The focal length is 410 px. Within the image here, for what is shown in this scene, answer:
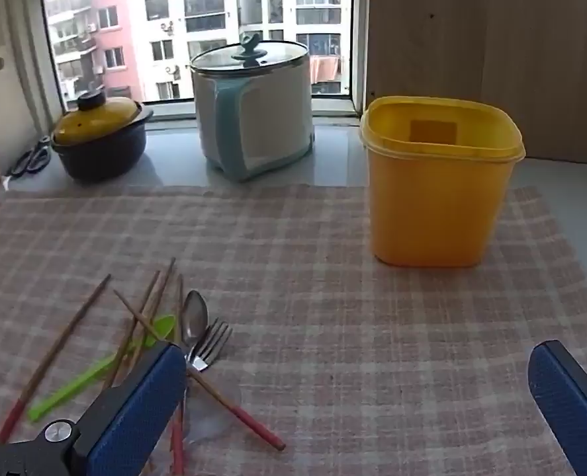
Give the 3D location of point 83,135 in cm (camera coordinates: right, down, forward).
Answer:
(-31.5, -14.5, 53.2)

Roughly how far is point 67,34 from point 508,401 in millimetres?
940

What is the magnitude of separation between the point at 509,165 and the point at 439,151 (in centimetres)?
6.5

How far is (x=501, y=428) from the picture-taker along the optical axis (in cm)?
25.3

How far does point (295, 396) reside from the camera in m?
0.302

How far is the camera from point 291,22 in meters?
0.636

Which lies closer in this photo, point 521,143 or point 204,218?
point 521,143

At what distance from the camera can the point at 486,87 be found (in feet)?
1.718

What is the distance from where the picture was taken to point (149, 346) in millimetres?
340

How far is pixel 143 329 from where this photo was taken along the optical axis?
0.352 metres

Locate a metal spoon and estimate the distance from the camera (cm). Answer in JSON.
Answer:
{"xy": [196, 315], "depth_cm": 35.5}

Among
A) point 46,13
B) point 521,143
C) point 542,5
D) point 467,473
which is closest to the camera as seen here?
point 467,473

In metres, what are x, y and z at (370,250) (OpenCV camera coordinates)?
(0.080, 0.014, 0.423)

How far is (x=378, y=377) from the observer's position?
307 mm

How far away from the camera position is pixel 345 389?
30.2 cm

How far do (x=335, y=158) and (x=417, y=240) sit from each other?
0.826 feet

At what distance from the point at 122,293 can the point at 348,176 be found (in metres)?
0.325

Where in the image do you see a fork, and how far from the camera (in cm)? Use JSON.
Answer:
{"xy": [214, 342], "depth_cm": 34.3}
